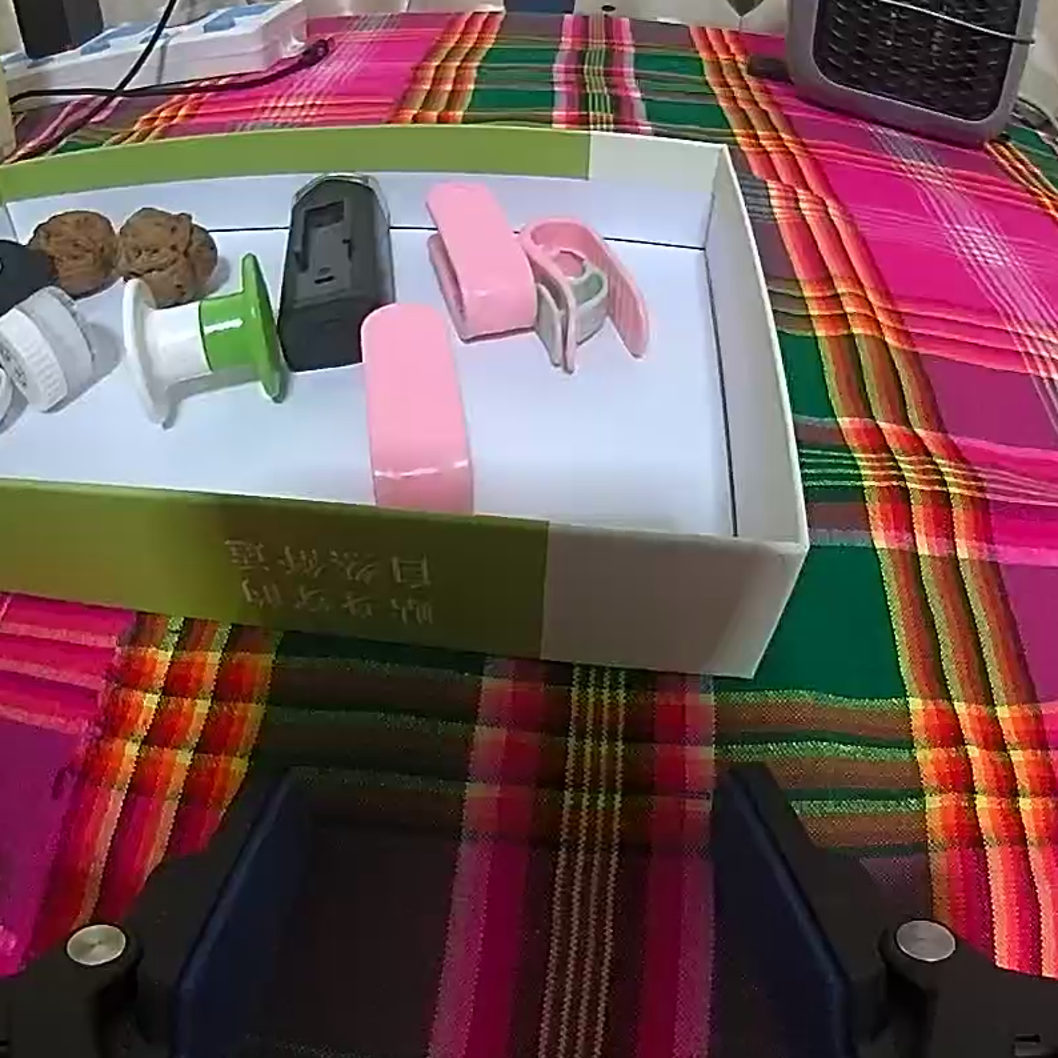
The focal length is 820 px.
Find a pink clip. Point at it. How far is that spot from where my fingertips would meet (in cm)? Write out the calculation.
Where the fingertips would meet: at (508, 800), depth ≈ 12.9 cm
Pink clip: at (408, 363), depth ≈ 15.4 cm
Ahead = object depth - fingertip depth = 15.4 - 12.9 = 2.5 cm
Right of the fingertips ≈ -1.9 cm
Down from the fingertips ≈ -7.7 cm
Distance = sqrt(ahead^2 + right^2 + down^2) = sqrt(2.5^2 + (-1.9)^2 + (-7.7)^2) = 8.3 cm
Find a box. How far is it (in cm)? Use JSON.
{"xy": [689, 447], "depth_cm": 17.1}
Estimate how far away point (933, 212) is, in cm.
25.8
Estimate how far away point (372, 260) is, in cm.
18.5
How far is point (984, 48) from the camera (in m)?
0.265
